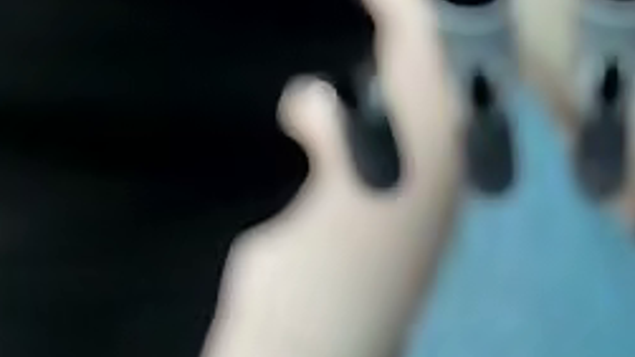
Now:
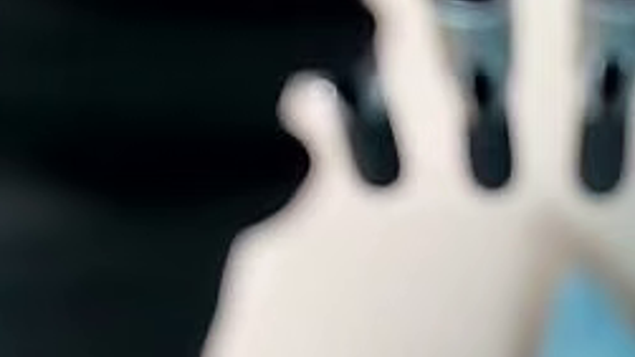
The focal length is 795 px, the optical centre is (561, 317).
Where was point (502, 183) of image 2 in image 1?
on the gripper
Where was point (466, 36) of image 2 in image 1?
on the gripper
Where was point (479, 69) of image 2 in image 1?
on the gripper
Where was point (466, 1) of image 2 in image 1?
on the gripper
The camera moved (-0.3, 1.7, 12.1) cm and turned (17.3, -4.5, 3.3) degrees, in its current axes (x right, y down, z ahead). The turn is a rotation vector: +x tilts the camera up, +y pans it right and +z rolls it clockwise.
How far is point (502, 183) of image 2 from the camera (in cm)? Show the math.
In image 1: it moves with the camera, so can't triangulate
Depth by eye: about 14.2 cm
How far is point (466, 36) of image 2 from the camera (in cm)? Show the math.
In image 1: it moves with the camera, so can't triangulate
Depth by eye: about 11.8 cm
